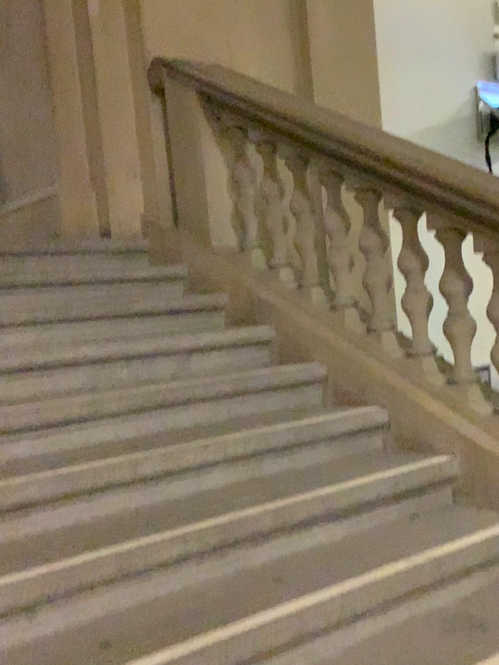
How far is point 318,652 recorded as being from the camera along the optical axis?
2.01m

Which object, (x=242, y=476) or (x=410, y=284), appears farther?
(x=410, y=284)

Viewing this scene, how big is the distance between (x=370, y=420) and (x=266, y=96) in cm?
149

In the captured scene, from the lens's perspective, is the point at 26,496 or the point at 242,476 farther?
the point at 242,476

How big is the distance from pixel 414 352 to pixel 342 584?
1.24 m

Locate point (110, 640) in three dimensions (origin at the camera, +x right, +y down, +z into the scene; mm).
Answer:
(-301, 669, 1849)

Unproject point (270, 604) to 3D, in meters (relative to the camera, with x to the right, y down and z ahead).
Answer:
(0.05, 0.65, 2.03)

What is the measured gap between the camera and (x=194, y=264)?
13.0 ft

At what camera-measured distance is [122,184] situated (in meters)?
4.31

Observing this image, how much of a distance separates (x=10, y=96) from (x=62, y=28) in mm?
624

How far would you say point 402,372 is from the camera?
303 centimetres

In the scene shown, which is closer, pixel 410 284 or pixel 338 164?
pixel 410 284

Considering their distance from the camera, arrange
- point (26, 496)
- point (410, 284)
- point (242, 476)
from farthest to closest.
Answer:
1. point (410, 284)
2. point (242, 476)
3. point (26, 496)

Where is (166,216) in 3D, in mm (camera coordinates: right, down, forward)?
(-404, -568, 4209)

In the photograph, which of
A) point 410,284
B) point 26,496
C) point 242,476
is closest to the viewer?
point 26,496

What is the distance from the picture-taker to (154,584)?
6.67ft

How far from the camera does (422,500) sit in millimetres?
2643

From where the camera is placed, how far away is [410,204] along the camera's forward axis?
3016mm

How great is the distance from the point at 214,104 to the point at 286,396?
1503 mm

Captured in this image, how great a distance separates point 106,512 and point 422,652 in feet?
2.88

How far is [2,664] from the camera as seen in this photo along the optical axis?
5.71 feet

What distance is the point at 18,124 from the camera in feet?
15.4

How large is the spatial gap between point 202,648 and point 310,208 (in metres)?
2.10
